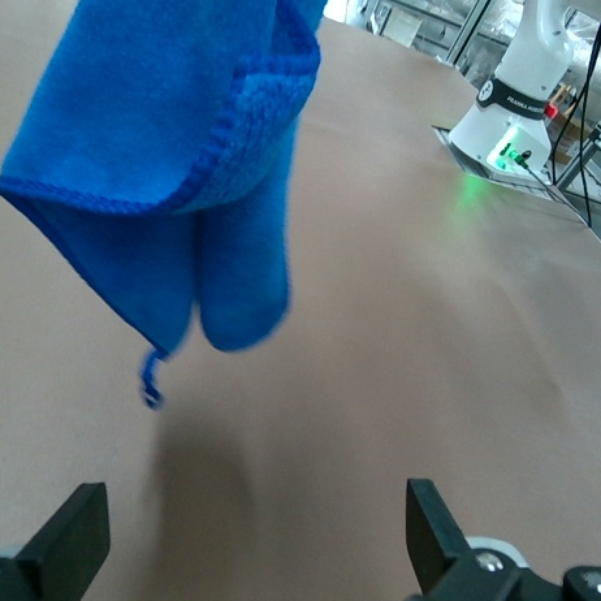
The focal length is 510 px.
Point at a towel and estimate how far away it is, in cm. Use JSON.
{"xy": [147, 161], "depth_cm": 18.2}
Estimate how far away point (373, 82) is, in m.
1.19
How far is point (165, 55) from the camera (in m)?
0.17
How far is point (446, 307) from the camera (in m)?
0.61
